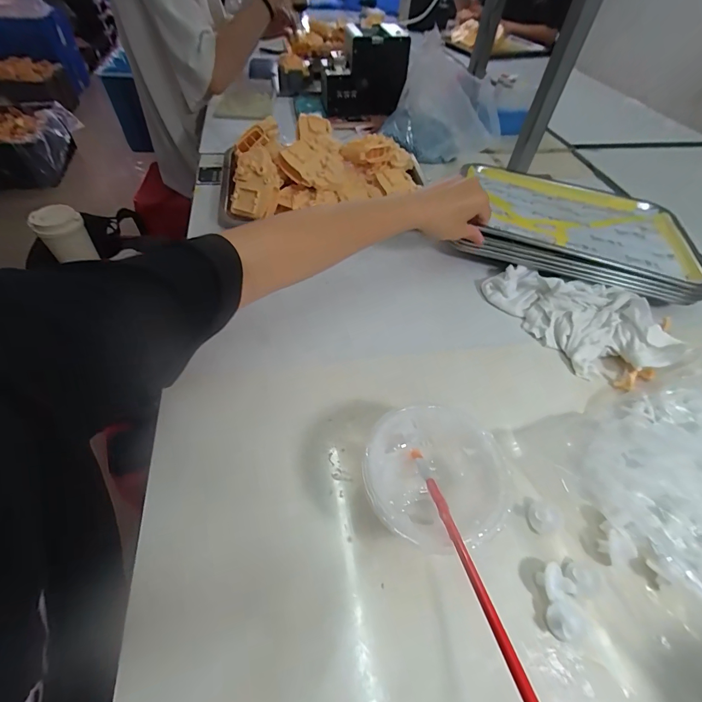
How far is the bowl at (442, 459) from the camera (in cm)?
30.9
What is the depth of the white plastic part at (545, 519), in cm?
31.8
